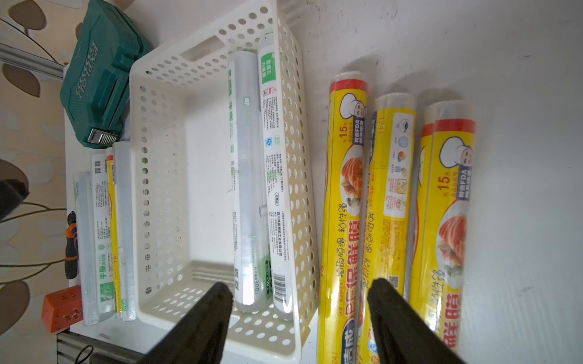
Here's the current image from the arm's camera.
[INFO] camera range to point (219, 242) (inches): 12.8
[INFO] nearer item, point (288, 335) vs point (61, 82): point (288, 335)
[INFO] sensor-to-point (280, 270) distance (inches): 9.0
[INFO] more distant of point (334, 55) / point (489, 79): point (334, 55)
